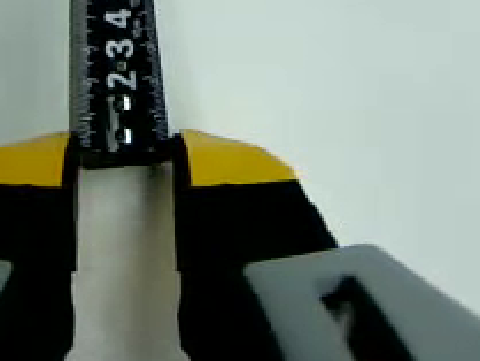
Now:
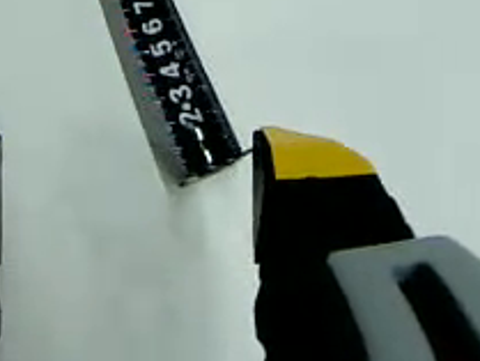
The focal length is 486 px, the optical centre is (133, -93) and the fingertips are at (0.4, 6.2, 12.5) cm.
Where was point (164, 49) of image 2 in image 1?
out of view
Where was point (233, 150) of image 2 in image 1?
[157, 135]
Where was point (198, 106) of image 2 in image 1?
[136, 70]
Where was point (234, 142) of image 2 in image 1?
[162, 124]
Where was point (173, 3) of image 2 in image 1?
out of view
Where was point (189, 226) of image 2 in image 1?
[101, 218]
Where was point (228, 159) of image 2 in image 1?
[149, 148]
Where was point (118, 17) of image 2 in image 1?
out of view
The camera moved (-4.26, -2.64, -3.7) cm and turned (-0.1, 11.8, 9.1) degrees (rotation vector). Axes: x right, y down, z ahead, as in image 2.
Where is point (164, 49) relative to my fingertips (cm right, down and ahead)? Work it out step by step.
Match in image 1: out of view, so can't triangulate
Estimated depth ≈ 18.4 cm
Right of the camera ≈ 1.2 cm
Down from the camera ≈ 5.6 cm
Offset = (right, down, depth) - fingertips = (1.2, 5.6, 18.4) - (0.4, 6.2, 12.5) = (0.8, -0.6, 5.9) cm
If I closed now, would that point be between the fingertips? no
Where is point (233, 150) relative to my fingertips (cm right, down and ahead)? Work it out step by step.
Match in image 1: (157, 135)
Lens distortion: large, but it mostly cancels out here
Without the rotation = (157, 135) rotated by (0.1, -11.8, -9.1) degrees = (93, 136)
Parallax in x = 93 - 233 = -140 px
Pixels from centre = 93 - 133 = -40 px
Depth = (focal length * move right - pixels from centre * move ahead) / parallax = (486 * (-4.26) - (-40) * (-3.7)) / (-140) = (-2070.36 - 148) / (-140) = -2218.36 / (-140) = 15.8 cm
Right of the camera ≈ 3.6 cm
Down from the camera ≈ 8.8 cm
Offset = (right, down, depth) - fingertips = (3.6, 8.8, 15.8) - (0.4, 6.2, 12.5) = (3.2, 2.6, 3.3) cm
If I closed now, would that point be between the fingertips? no
